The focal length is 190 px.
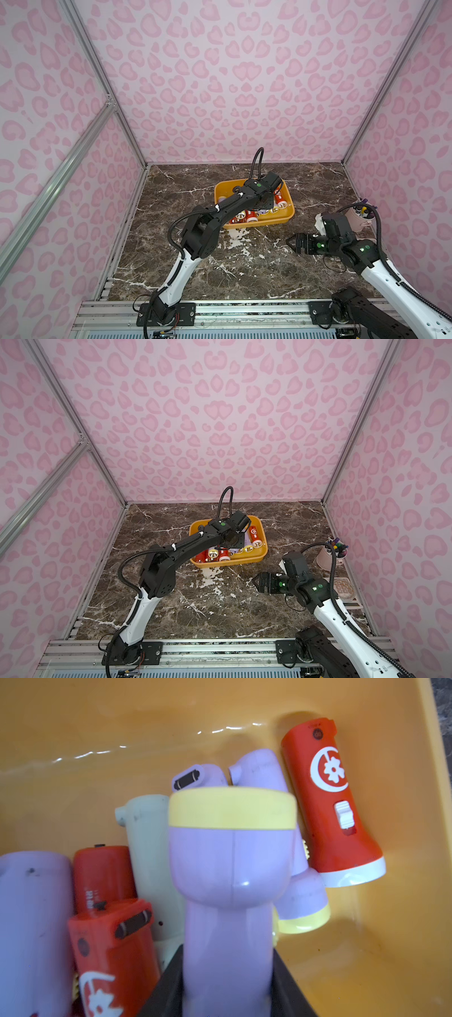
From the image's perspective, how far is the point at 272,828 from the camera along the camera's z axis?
0.064m

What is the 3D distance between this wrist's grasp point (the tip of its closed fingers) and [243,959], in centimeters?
3.1

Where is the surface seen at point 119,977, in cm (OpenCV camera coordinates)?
(-4.8, 5.5, 8.6)

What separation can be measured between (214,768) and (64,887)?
0.114m

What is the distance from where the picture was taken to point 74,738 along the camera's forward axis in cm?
13.3

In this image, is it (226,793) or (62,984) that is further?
(62,984)

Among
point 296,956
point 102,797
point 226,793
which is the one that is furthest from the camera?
point 296,956

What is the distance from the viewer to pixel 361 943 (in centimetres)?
16.5

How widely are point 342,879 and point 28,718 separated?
0.715ft

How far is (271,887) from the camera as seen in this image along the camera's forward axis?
65mm

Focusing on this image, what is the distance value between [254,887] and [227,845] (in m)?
0.016

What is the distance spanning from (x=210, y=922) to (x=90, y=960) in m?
0.063

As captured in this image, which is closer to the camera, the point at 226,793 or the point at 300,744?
the point at 226,793

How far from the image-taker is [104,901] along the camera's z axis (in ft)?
0.357

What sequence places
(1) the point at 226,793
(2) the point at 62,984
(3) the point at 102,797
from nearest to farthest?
(1) the point at 226,793 → (2) the point at 62,984 → (3) the point at 102,797

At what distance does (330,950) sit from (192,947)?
0.501 ft

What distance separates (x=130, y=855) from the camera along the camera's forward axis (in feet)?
0.397

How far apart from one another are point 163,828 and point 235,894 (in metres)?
0.079

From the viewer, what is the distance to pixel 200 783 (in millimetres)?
120

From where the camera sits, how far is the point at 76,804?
145mm

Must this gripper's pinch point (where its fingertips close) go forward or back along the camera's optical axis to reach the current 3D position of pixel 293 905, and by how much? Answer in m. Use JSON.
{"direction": "forward", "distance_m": 0.027}

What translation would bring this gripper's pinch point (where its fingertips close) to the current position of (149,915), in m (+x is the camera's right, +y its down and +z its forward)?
(-0.041, -0.016, 0.007)

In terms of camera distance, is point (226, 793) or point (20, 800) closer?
point (226, 793)

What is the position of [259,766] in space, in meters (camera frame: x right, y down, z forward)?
(0.023, -0.052, 0.128)

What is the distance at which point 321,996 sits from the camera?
0.150m

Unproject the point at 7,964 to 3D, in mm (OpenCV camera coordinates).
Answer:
(-102, 51, 89)

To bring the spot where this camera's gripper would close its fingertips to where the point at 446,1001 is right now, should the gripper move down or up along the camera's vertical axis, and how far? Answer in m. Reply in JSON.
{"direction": "down", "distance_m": 0.034}
